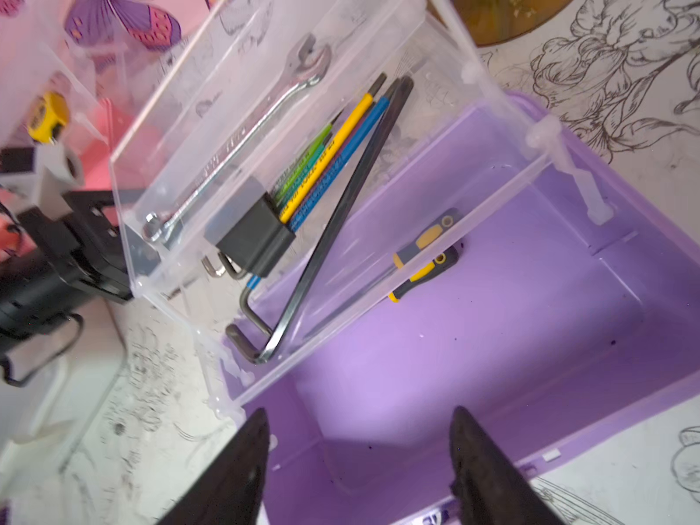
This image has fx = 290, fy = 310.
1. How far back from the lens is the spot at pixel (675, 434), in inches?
6.3 inches.
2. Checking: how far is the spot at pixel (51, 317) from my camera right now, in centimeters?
25.3 centimeters.
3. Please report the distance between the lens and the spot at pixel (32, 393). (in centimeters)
37.0 centimeters.
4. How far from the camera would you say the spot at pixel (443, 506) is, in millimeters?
148 millimeters.
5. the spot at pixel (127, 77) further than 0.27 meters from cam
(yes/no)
Yes.
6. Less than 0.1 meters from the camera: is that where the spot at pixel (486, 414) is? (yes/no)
No.
